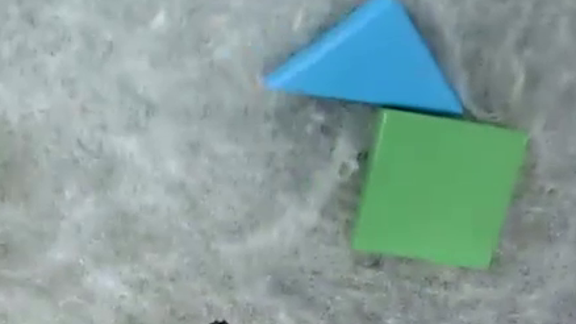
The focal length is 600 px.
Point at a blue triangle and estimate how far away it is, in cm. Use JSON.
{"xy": [374, 58], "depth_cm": 14.0}
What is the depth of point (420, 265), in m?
0.164
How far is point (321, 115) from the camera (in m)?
0.153
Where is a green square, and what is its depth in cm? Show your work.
Location: (439, 187)
Edge pixels: (368, 175), (507, 205)
Size in the image = √((507 - 368)² + (205 - 175)²) = 142 px
True size ≈ 3.6 cm
Distance from the camera = focal length · true size / size in the image = 600 · 3.6 / 142 = 15.2 cm
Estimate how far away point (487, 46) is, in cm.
14.7
